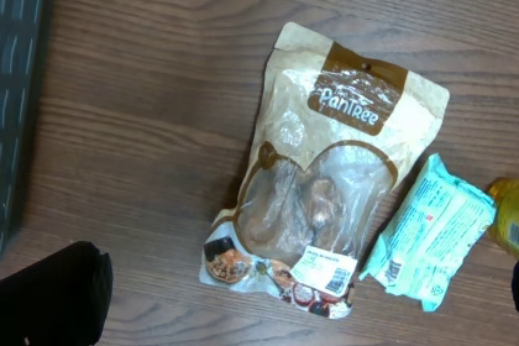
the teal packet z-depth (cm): 33.6
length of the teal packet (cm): 11.5
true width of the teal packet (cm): 7.1
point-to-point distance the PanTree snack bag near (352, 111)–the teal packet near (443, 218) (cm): 11.7
